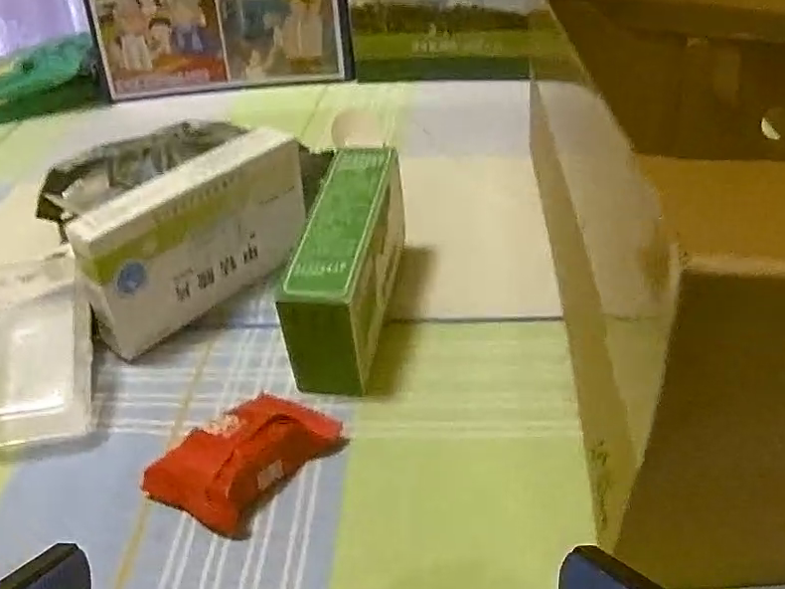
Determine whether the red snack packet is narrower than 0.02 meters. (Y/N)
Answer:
N
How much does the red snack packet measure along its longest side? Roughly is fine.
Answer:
~0.06 meters
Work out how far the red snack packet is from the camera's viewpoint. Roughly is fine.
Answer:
~0.27 meters
